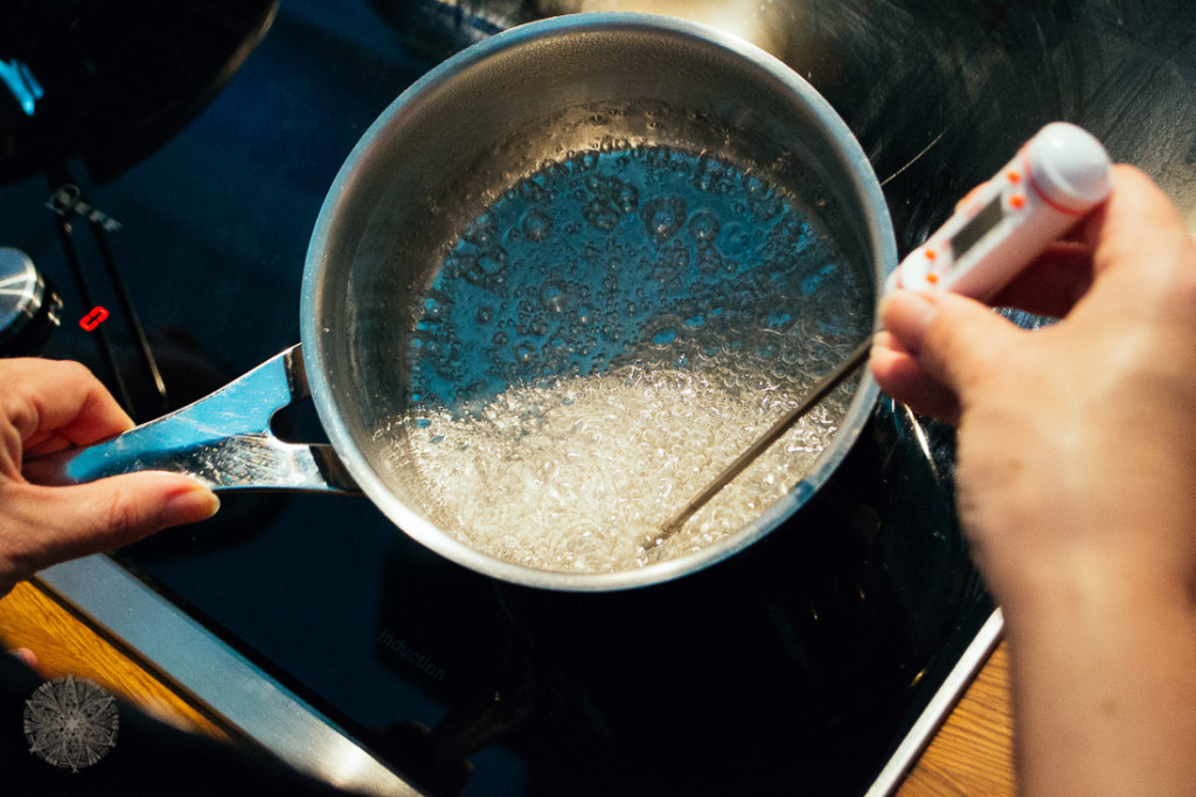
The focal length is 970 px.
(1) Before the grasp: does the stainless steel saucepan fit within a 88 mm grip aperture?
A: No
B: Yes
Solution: A: No
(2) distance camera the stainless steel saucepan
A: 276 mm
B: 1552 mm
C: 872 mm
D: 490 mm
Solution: A: 276 mm
